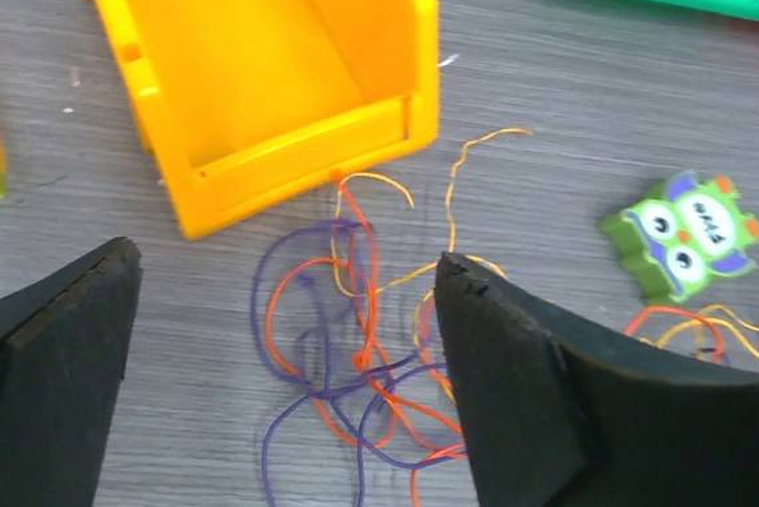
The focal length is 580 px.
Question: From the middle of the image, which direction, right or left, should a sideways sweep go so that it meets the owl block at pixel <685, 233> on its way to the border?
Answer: right

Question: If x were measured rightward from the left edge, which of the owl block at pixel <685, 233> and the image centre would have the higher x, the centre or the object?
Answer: the object

